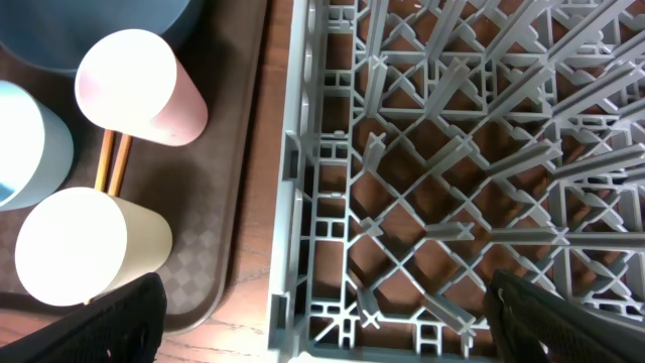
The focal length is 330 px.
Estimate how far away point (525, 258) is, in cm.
25.9
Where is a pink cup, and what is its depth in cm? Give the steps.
Pixel: (139, 99)
Opposite edges: (131, 134), (159, 37)
Span in the image = √((159 - 131)² + (134 - 37)²) = 101 px
True span ≈ 7.4 cm
Distance = focal length · true span / span in the image = 330 · 7.4 / 101 = 24.2 cm
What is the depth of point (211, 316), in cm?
28.3
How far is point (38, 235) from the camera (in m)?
0.22
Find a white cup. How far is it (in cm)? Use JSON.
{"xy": [95, 241], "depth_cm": 21.7}
